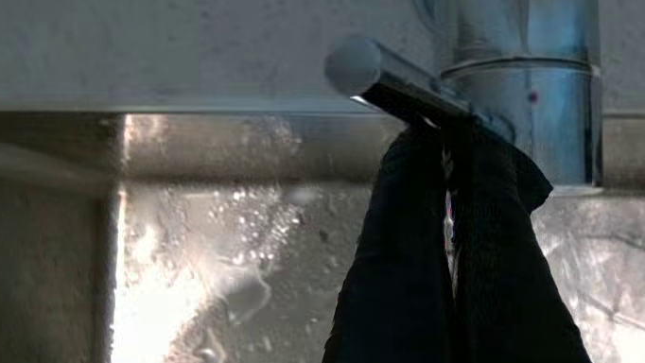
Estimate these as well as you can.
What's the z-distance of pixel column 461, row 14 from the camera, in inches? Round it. 7 inches
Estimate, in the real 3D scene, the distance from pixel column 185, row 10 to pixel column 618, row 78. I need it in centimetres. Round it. 17 centimetres
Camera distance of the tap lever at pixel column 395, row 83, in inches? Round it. 5 inches
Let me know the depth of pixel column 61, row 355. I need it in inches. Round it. 16 inches
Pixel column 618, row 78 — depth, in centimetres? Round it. 23 centimetres
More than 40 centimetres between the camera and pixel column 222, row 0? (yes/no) no
